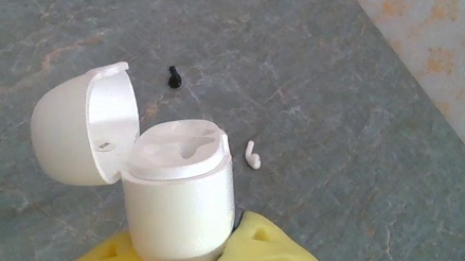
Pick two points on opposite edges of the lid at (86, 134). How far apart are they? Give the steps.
True span ≈ 2.0 cm
Endpoints: (74, 78), (98, 184)
Span in the image = √((98 - 74)² + (184 - 78)²) = 109 px
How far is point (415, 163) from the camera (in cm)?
58.8
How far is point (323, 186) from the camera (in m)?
0.477
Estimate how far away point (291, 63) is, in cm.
59.3
